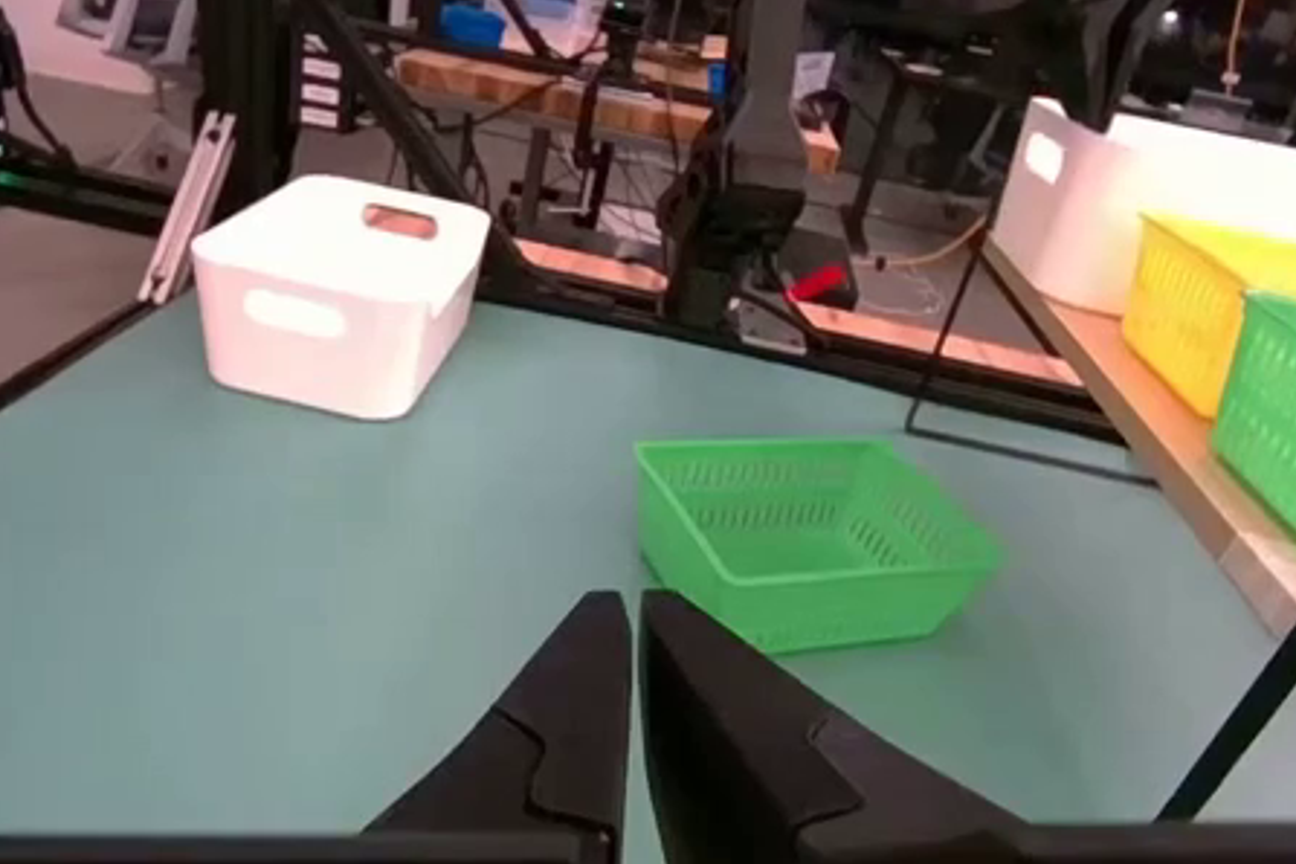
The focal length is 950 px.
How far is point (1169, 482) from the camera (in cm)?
34.4
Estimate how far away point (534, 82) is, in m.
1.623
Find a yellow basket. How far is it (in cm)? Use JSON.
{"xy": [1210, 265], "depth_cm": 37.1}
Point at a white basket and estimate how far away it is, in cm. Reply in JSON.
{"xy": [326, 355], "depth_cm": 52.7}
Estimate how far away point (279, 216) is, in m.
0.596
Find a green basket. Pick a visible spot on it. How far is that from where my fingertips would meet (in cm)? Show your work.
Where the fingertips would meet: at (653, 646), depth: about 10.9 cm
Green basket: at (804, 534), depth: about 52.2 cm
Ahead = object depth - fingertip depth = 52.2 - 10.9 = 41.3 cm
Right of the fingertips: about 12.3 cm
Down from the fingertips: about 0.9 cm
Distance = sqrt(ahead^2 + right^2 + down^2) = sqrt(41.3^2 + 12.3^2 + 0.9^2) = 43.1 cm
